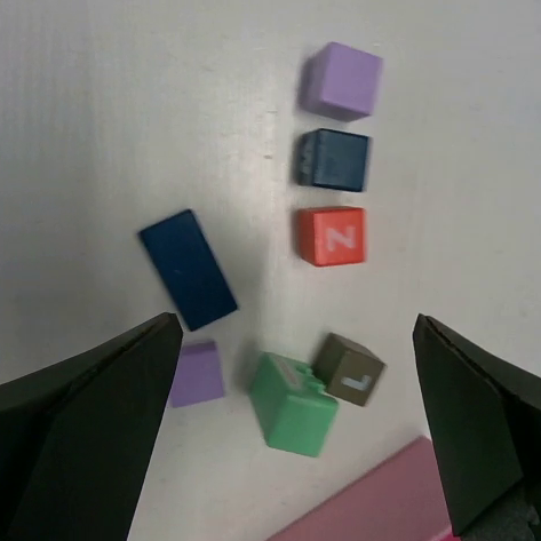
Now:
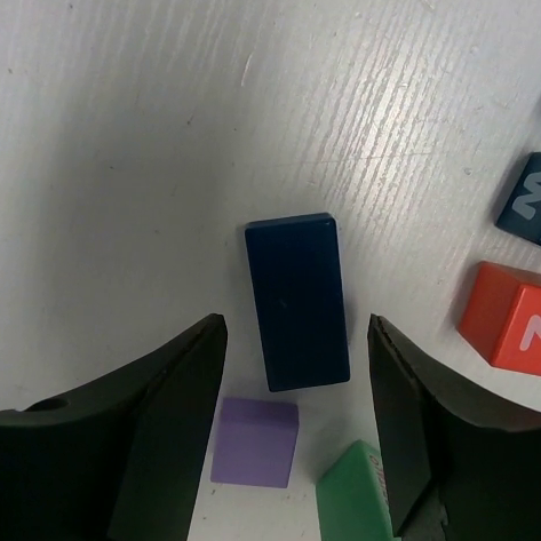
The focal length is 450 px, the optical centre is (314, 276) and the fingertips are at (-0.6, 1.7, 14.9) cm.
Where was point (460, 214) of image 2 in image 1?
[273, 184]
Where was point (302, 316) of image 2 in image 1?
[193, 275]
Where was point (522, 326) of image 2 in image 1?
[324, 237]
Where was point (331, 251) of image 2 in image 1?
[196, 229]
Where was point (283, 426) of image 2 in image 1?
[207, 356]
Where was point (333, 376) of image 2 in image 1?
[227, 308]
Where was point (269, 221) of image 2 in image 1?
[153, 223]
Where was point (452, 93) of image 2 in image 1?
[239, 113]
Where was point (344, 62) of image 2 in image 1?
[165, 115]
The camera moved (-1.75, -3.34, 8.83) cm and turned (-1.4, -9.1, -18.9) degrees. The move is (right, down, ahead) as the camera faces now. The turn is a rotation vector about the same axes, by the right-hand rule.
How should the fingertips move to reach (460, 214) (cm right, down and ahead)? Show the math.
Same point in image 1: (273, 184)
Lens distortion: small
With the camera's turn undone = (273, 184) rotated by (1.4, 9.1, 18.9) degrees = (377, 176)
Shift in x = 377 - 460 = -83 px
Pixels from centre = 377 - 314 = 63 px
Depth = (focal length * move right - pixels from centre * move ahead) / shift = (450 * (-1.75) - 63 * 8.83) / (-83) = (-787.5 - 556.29) / (-83) = -1343.79 / (-83) = 16.2 cm
Right of the camera = (x - centre x) * depth / focal length = (460 - 314) * 16.2 / 450 = 5.3 cm
Down from the camera = (y - centre y) * depth / focal length = (214 - 276) * 16.2 / 450 = -2.2 cm
Offset = (right, down, depth) - fingertips = (5.3, -2.2, 16.2) - (-0.6, 1.7, 14.9) = (5.9, -3.9, 1.3) cm
Between the fingers? no
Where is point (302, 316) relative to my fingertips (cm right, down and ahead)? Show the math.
Same point in image 1: (193, 275)
Lens distortion: small
With the camera's turn undone = (193, 275) rotated by (1.4, 9.1, 18.9) degrees = (274, 238)
Shift in y = 238 - 316 = -78 px
Pixels from centre = 238 - 276 = -38 px
Depth = (focal length * move down - pixels from centre * move ahead) / shift = (450 * (-3.34) - (-38) * 8.83) / (-78) = (-1503 - (-335.54)) / (-78) = -1167.46 / (-78) = 15.0 cm
Right of the camera = (x - centre x) * depth / focal length = (302 - 314) * 15.0 / 450 = -0.4 cm
Down from the camera = (y - centre y) * depth / focal length = (316 - 276) * 15.0 / 450 = 1.3 cm
Offset = (right, down, depth) - fingertips = (-0.4, 1.3, 15.0) - (-0.6, 1.7, 14.9) = (0.2, -0.4, 0.1) cm
Between the fingers? yes
